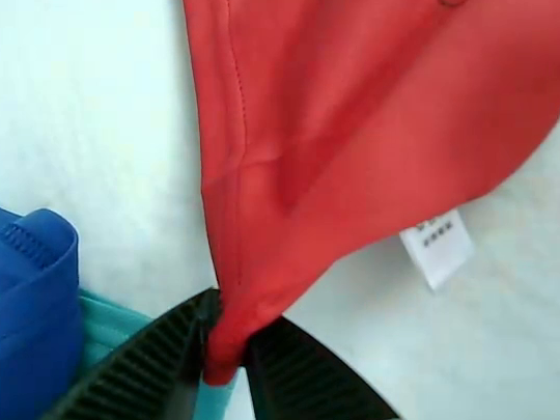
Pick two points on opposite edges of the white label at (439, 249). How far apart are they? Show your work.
Actual span ≈ 2.1 cm
Opposite edges: (414, 262), (469, 235)
Span in pixels = √((469 − 414)² + (262 − 235)²) = 61 px
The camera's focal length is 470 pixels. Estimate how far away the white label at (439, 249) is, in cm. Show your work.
Depth = focal length × actual span ÷ span in pixels = 470 × 2.1 ÷ 61 = 16.2 cm
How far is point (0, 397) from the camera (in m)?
0.149
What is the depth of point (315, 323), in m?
0.168
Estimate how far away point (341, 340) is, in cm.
16.5
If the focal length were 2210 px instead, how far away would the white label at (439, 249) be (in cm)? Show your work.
Depth = focal length × actual span ÷ span in pixels = 2210 × 2.1 ÷ 61 = 76.1 cm
